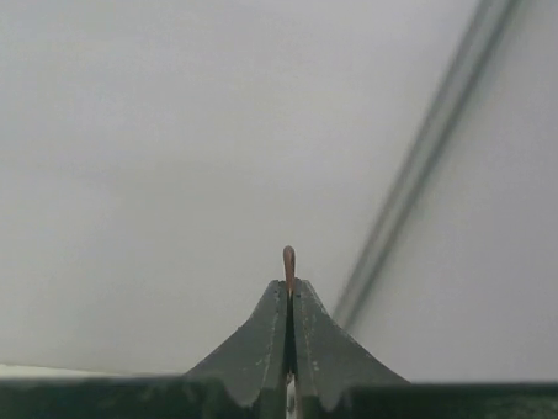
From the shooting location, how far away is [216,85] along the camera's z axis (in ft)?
1.575

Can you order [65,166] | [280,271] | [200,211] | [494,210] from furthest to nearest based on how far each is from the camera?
[280,271], [200,211], [65,166], [494,210]

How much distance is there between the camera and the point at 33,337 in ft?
2.199

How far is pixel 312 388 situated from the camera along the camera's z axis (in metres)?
0.068

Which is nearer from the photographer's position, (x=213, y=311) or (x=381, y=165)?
(x=381, y=165)

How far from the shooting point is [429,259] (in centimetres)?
49.5

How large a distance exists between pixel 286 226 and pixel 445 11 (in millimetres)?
282

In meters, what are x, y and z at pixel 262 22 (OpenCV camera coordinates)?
(-0.014, -0.171, 0.451)

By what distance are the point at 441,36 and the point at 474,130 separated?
0.317 feet

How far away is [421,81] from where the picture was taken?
0.493m

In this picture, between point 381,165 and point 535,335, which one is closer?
point 535,335

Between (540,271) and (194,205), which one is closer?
(540,271)

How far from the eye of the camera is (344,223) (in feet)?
1.902

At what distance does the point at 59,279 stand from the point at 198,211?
0.210m

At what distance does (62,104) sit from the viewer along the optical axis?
47.9 centimetres

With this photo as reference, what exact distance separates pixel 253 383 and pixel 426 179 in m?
0.491

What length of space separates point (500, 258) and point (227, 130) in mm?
291

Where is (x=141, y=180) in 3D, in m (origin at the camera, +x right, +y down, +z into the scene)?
(-0.150, -0.031, 0.530)

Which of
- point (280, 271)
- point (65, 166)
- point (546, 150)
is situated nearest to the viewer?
point (546, 150)

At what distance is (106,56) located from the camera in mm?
458

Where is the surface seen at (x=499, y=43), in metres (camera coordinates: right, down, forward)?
(0.214, -0.160, 0.464)

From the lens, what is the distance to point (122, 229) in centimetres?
56.7

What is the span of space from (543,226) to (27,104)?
47.4cm
